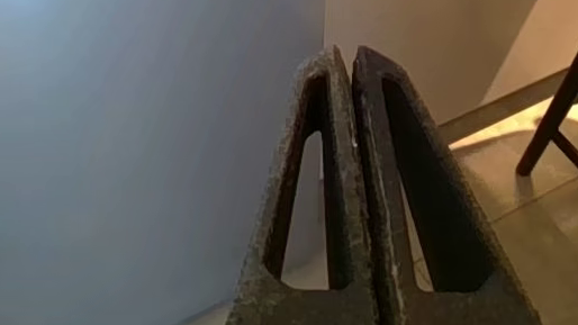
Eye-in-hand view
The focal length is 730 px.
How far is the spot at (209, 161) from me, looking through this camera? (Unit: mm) Approx. 910 millimeters.
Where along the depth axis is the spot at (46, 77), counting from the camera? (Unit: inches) Approx. 27.6 inches.
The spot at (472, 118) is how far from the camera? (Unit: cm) Approx. 136.7 centimeters.
